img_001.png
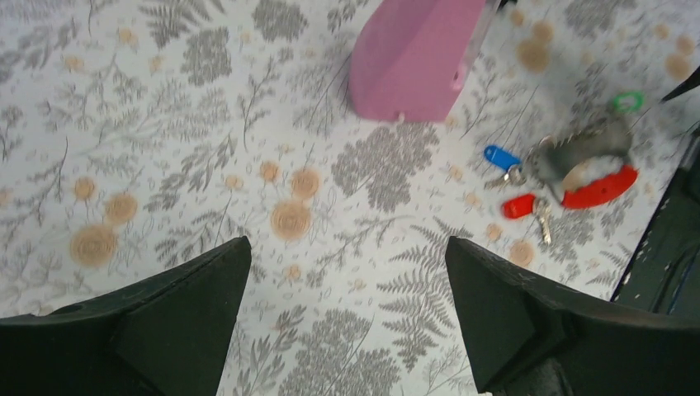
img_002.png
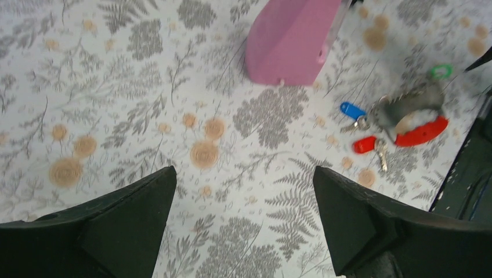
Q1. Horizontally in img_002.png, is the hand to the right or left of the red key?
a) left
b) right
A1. a

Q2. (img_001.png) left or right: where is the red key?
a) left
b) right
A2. b

